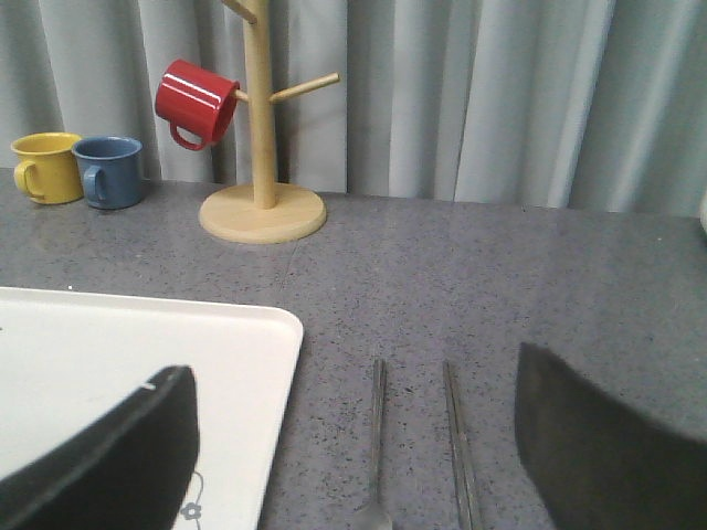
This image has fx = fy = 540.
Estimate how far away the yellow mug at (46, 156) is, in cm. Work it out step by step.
Actual span ≈ 9.2 cm
Endpoints: (45, 132), (48, 203)
Span in pixels = √((48 - 45)² + (203 - 132)²) = 71 px
Distance = focal length · actual span / span in pixels = 540 · 9.2 / 71 = 70.0 cm
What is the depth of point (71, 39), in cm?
66.0
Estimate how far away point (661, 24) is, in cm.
60.9
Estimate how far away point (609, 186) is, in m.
0.712
